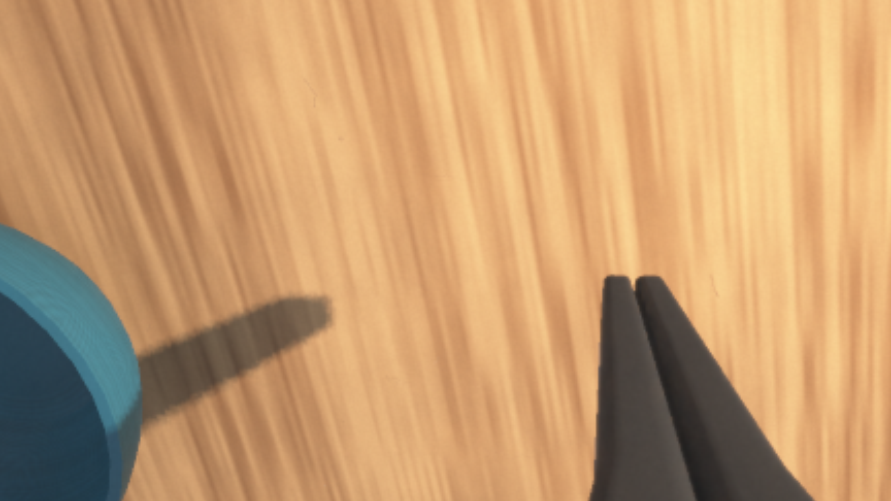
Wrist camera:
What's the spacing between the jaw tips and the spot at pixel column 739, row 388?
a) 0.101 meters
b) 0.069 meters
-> a
